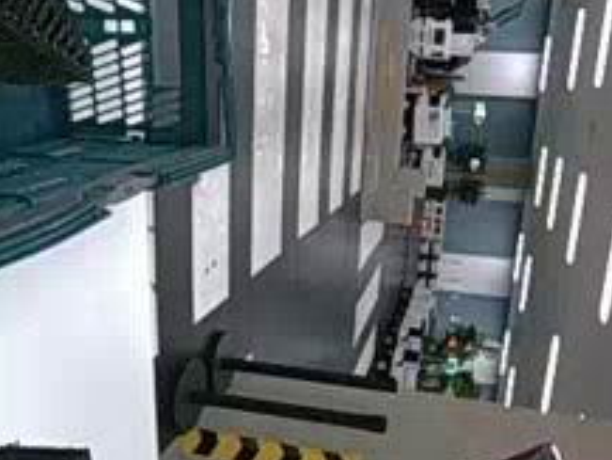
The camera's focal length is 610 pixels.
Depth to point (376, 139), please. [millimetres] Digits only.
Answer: 6835
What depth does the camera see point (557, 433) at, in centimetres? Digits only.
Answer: 283.1
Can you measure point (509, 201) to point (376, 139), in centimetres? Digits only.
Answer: 610.1
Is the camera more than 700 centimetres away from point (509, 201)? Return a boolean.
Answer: true
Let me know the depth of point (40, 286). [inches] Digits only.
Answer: 20.8
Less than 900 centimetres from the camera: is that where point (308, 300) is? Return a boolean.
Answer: true
